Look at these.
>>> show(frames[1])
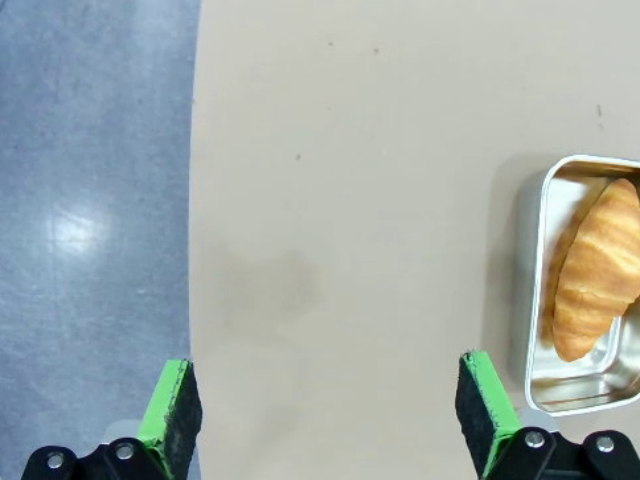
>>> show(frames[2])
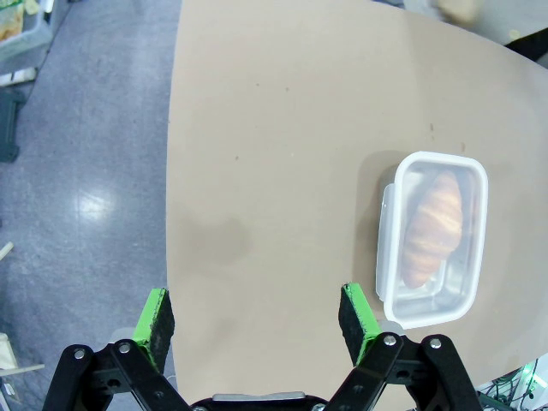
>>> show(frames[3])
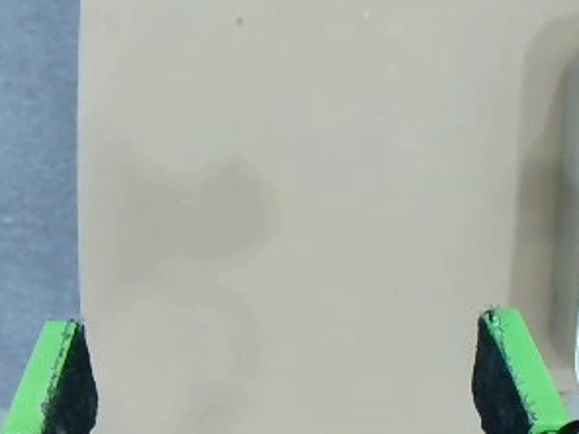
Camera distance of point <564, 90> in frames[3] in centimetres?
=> Roughly 33.7 centimetres from the viewpoint.
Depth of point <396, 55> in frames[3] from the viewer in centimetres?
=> Point <396, 55> in frames[3] sits about 32.8 centimetres away.
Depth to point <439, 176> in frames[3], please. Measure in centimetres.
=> 34.1 centimetres, roughly.
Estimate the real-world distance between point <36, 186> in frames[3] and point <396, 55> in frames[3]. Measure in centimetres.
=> roughly 98.8 centimetres
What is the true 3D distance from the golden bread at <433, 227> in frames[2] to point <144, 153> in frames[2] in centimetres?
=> Around 107.6 centimetres, point to point.
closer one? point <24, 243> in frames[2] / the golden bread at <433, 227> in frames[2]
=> That would be the golden bread at <433, 227> in frames[2].
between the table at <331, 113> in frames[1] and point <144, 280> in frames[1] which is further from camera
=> Point <144, 280> in frames[1] sits farther back.
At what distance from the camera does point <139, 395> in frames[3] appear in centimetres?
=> Close to 35.3 centimetres.
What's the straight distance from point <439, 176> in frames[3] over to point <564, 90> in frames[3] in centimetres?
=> 7.9 centimetres
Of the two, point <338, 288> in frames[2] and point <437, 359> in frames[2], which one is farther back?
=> Point <338, 288> in frames[2] sits farther back.
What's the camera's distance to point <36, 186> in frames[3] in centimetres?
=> Estimated at 118.4 centimetres.
